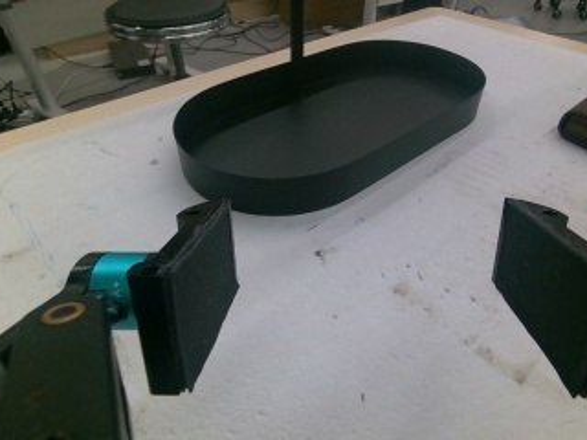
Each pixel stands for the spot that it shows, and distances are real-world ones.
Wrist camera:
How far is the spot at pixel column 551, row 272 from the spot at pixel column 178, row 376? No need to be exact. They're about 8 centimetres apart.
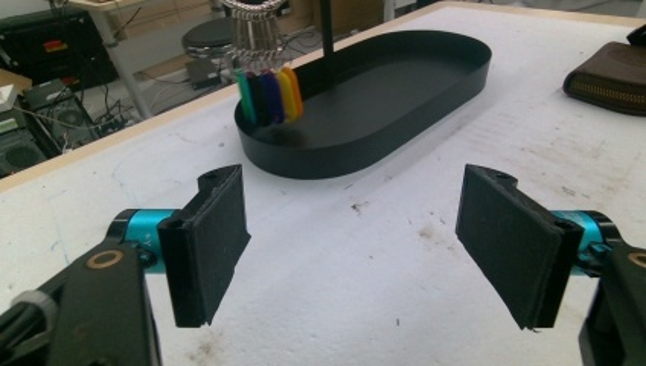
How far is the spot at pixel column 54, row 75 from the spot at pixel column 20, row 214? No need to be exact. They're about 246 centimetres apart.
